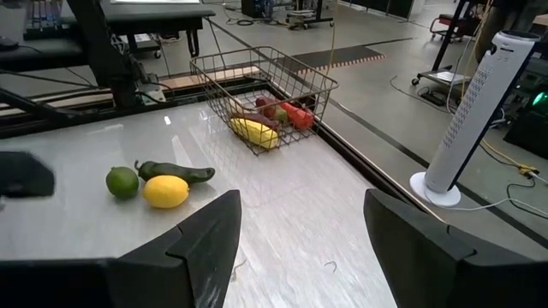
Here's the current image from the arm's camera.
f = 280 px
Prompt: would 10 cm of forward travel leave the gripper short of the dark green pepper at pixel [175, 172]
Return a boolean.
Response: true

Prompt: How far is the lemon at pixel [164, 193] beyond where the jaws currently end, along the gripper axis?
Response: 28.0 cm

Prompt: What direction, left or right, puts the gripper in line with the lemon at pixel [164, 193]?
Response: left

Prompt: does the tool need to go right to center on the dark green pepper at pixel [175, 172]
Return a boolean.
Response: false

